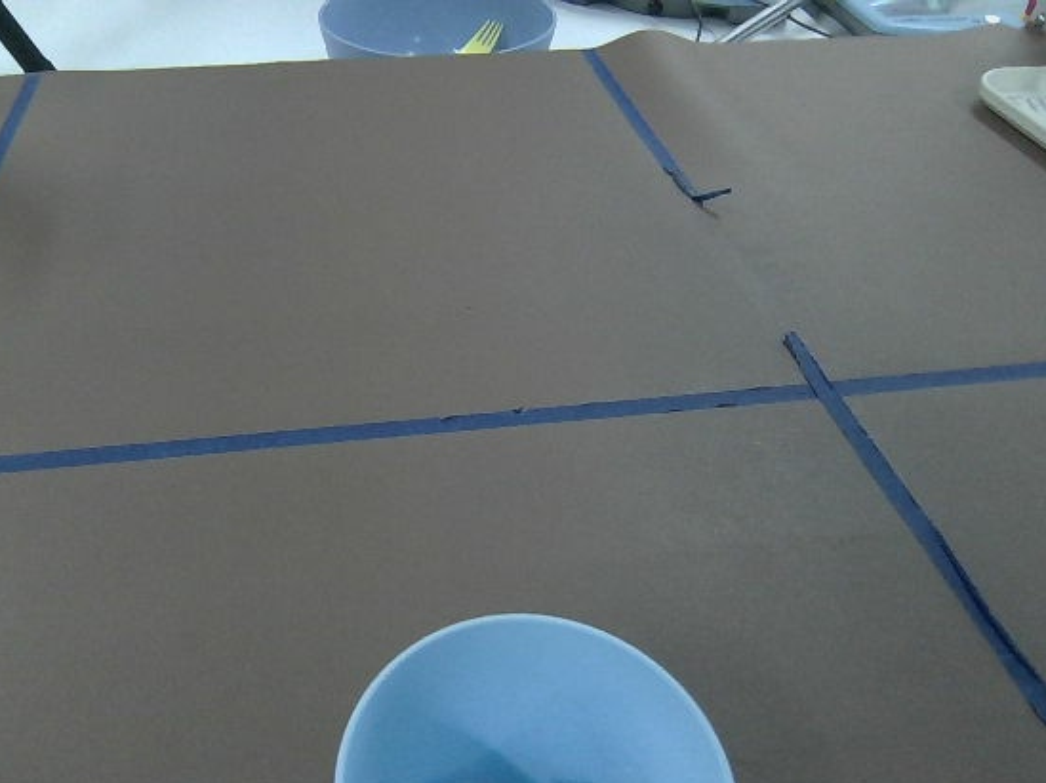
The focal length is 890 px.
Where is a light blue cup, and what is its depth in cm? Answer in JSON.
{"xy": [509, 700], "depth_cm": 21.1}
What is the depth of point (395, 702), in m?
0.196
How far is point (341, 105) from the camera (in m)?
0.589
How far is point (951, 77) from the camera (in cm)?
63.3
